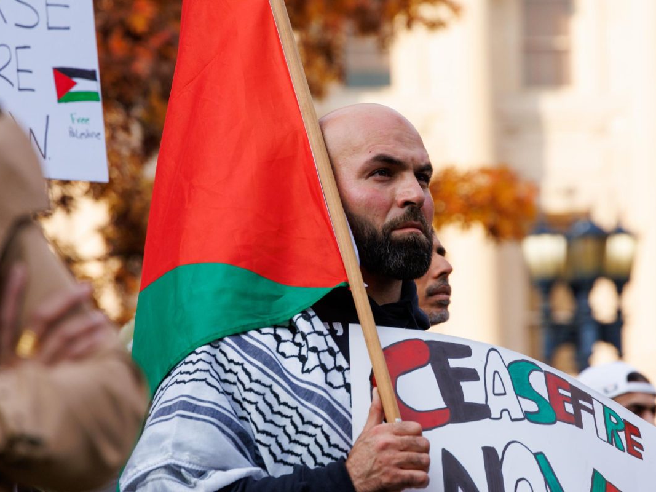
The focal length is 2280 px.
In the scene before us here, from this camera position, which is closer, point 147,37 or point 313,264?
point 313,264

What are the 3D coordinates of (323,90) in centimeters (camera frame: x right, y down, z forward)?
(-4, -126, 1845)

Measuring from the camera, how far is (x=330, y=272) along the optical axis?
470 cm

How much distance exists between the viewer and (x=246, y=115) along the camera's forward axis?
198 inches

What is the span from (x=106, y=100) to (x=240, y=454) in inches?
458

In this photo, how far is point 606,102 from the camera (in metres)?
33.5

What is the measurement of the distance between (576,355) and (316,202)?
17.4 metres

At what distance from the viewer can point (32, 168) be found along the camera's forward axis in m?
2.79

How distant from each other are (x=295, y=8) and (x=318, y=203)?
11325 millimetres

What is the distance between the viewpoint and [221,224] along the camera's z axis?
4847 mm

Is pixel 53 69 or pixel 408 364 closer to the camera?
pixel 408 364

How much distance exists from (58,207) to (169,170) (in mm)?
12697

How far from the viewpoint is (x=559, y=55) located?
34.5 meters

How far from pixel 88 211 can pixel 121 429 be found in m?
27.3

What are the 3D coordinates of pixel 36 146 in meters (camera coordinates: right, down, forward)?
(-0.78, -0.27, 6.13)

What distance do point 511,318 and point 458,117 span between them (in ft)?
10.4

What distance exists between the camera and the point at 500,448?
449 centimetres

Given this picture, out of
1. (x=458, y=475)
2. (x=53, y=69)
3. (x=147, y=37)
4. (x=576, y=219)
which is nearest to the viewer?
(x=458, y=475)

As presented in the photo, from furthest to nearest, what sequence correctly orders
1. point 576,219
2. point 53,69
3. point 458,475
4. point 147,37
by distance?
point 576,219
point 147,37
point 53,69
point 458,475

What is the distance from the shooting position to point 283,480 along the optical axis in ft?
13.7

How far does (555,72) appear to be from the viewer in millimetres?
34459

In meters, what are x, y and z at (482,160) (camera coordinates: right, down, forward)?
(2.22, -1.23, 32.60)

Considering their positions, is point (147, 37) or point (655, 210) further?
point (655, 210)
